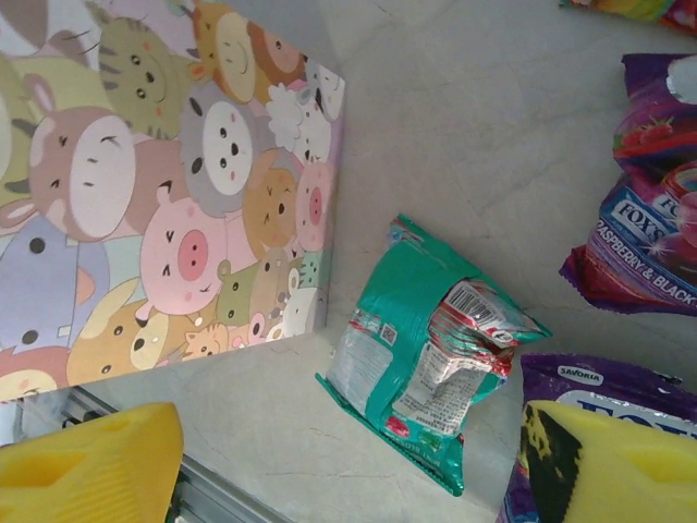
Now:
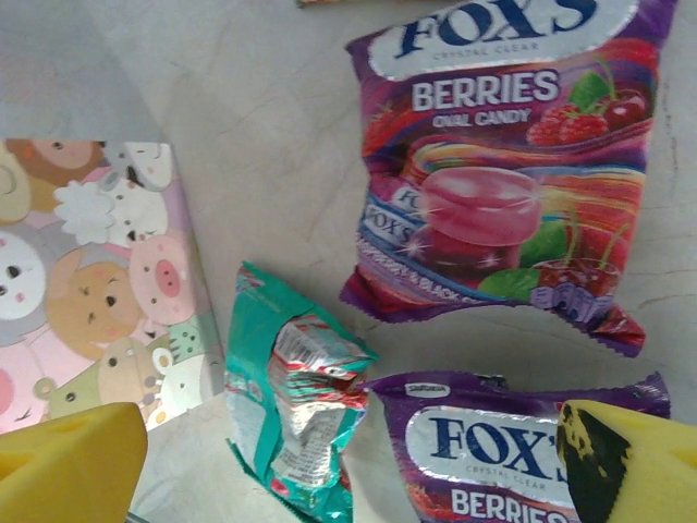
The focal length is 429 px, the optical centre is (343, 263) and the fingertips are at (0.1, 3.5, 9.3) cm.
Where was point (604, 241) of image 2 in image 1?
out of view
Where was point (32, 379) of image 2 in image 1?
[219, 257]
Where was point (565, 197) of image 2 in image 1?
out of view
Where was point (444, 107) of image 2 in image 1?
out of view
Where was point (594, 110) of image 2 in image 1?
out of view
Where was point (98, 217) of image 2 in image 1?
[291, 126]
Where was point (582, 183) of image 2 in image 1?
out of view
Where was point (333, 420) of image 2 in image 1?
[471, 380]
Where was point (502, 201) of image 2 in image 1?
out of view
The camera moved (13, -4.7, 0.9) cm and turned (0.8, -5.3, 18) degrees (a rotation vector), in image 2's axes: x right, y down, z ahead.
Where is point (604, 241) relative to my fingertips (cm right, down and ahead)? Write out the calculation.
In image 1: out of view, so can't triangulate
Depth ≈ 14.1 cm
Right of the camera = (x - centre x) · depth / focal length = (604 - 343) · 14.1 / 429 = 8.6 cm
Down from the camera = (y - centre y) · depth / focal length = (241 - 263) · 14.1 / 429 = -0.7 cm
From the fingertips = (right, down, depth) - fingertips = (8.6, -0.7, 14.1) - (0.1, 3.5, 9.3) = (8.5, -4.2, 4.8) cm
If I closed now, would that point be between the fingertips? no
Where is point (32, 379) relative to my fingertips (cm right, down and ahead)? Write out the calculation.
In image 1: (219, 257)
Lens distortion: small
Corrected for the turn = (219, 257) rotated by (-0.8, 5.3, -18) degrees = (265, 295)
Parallax in x = 265 - 32 = 233 px
Pixels from centre = 265 - 343 = -78 px
Depth = (focal length · move right - pixels from centre · move ahead) / parallax = (429 · 13 - (-78) · 0.9) / 233 = (5577 - (-70.2)) / 233 = 5647.2 / 233 = 24.2 cm
Right of the camera ≈ -17.8 cm
Down from the camera ≈ 6.7 cm
From the fingertips = (right, down, depth) - fingertips = (-17.8, 6.7, 24.2) - (0.1, 3.5, 9.3) = (-17.9, 3.2, 14.9) cm
If I closed now, would that point be between the fingertips? no
